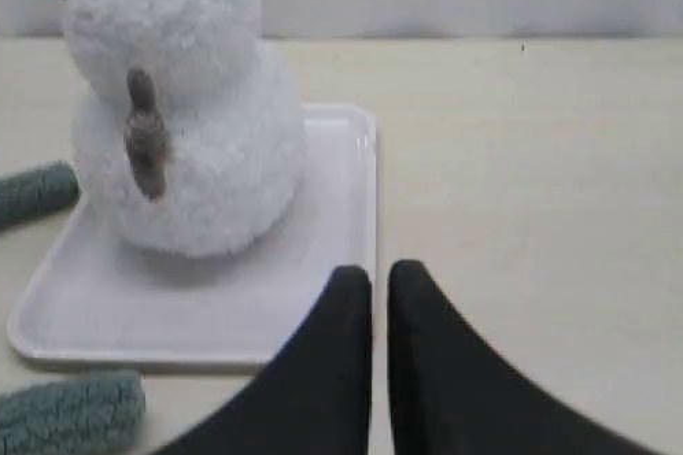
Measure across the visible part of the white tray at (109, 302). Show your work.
Actual size ≈ 23.1 cm
Opposite edges: (14, 346), (376, 197)
Size in the image = √((376 − 14)² + (346 − 197)²) = 391 px
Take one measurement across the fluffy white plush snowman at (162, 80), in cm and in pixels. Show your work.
Actual size ≈ 10.3 cm
Opposite edges: (86, 96), (277, 57)
Size in the image = √((277 − 86)² + (96 − 57)²) = 195 px
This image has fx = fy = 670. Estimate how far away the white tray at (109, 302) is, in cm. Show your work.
Distance = focal length × actual size / size in the image = 670 × 23.1 / 391 = 39.6 cm
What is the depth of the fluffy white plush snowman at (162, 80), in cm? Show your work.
Distance = focal length × actual size / size in the image = 670 × 10.3 / 195 = 35.4 cm
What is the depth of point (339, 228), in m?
0.438
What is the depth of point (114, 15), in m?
0.297
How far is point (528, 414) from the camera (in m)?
0.068
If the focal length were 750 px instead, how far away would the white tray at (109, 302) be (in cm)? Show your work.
Distance = focal length × actual size / size in the image = 750 × 23.1 / 391 = 44.3 cm
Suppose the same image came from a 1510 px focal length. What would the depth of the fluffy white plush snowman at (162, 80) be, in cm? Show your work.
Distance = focal length × actual size / size in the image = 1510 × 10.3 / 195 = 79.8 cm
